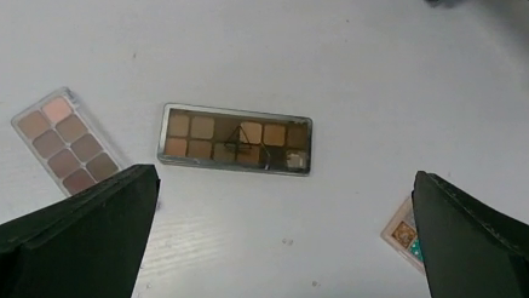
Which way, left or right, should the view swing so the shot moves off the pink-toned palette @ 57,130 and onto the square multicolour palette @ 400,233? right
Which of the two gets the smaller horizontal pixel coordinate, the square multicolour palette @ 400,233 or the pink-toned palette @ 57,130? the pink-toned palette
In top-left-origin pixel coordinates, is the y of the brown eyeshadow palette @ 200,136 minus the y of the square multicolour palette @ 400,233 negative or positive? negative
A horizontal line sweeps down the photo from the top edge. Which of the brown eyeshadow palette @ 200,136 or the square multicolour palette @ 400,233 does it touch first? the brown eyeshadow palette
